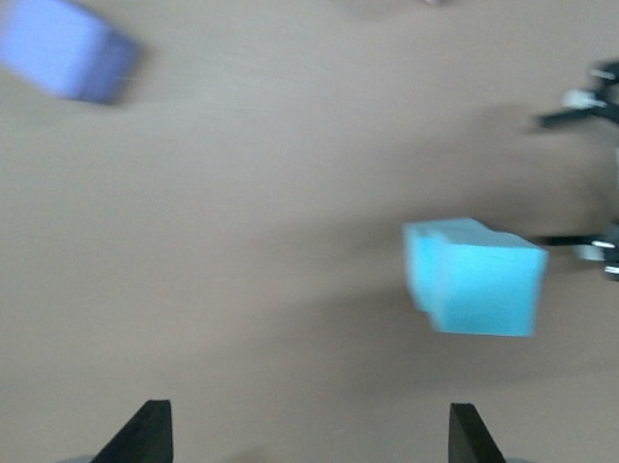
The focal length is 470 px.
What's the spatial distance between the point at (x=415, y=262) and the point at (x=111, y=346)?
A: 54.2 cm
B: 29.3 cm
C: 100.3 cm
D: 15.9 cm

B

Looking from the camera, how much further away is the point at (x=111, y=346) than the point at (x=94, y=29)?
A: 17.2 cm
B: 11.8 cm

B

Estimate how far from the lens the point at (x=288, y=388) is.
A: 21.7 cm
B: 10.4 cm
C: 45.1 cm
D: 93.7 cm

C

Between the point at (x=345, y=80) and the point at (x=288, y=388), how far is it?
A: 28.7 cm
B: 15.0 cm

A

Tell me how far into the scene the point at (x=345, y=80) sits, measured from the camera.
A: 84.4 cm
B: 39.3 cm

B

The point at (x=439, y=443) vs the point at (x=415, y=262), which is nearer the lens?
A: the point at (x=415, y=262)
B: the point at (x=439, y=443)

A

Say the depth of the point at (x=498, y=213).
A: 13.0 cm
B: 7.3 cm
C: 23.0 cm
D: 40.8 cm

D

